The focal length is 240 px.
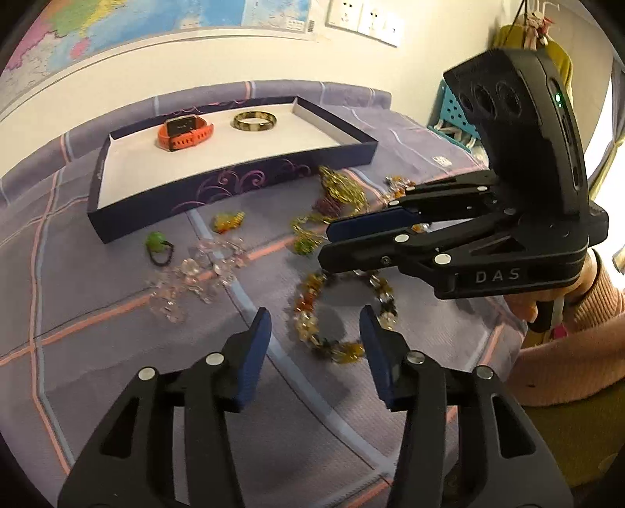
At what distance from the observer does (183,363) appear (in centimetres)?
10.3

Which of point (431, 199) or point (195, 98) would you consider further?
point (195, 98)

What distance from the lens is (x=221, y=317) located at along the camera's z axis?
0.13m

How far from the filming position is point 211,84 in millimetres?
315

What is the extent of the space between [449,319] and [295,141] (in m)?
0.26

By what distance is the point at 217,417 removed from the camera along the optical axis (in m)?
0.05

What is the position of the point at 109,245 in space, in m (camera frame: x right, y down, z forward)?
(-0.160, -0.005, 0.136)

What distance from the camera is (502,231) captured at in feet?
0.29

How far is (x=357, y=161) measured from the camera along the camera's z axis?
0.26 metres

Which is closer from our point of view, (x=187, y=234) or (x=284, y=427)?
(x=284, y=427)

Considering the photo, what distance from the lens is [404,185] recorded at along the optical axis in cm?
25.4

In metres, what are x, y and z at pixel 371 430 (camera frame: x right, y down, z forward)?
(0.029, 0.092, 0.097)

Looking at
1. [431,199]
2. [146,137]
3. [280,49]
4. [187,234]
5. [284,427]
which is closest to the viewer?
[284,427]

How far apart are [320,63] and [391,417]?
0.58 m

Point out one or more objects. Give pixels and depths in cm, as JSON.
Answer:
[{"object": "tray", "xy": [234, 188], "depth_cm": 18.9}, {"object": "bedspread", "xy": [116, 274], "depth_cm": 12.5}]

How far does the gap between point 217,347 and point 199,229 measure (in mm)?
91

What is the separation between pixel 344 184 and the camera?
224 millimetres

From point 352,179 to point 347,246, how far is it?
0.14 m
